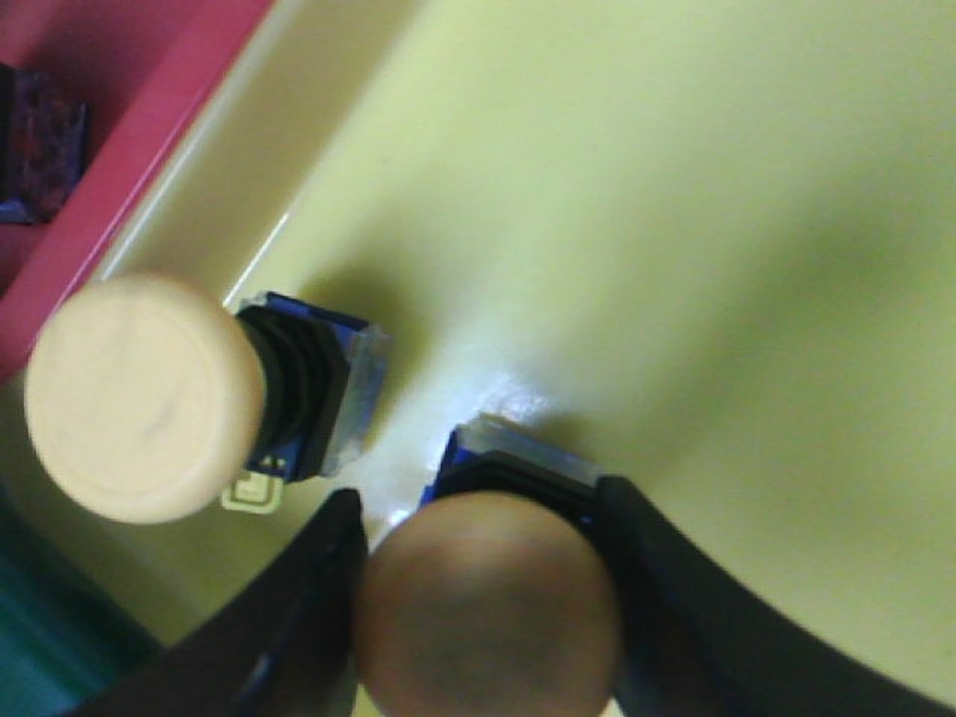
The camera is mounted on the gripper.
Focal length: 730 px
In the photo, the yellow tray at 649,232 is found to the right of the gripper.
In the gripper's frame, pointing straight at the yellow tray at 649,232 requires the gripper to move up.
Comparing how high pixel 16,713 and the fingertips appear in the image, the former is lower.
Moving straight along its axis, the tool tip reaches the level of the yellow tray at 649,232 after 7.4 centimetres.
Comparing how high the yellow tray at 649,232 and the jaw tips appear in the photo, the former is higher.
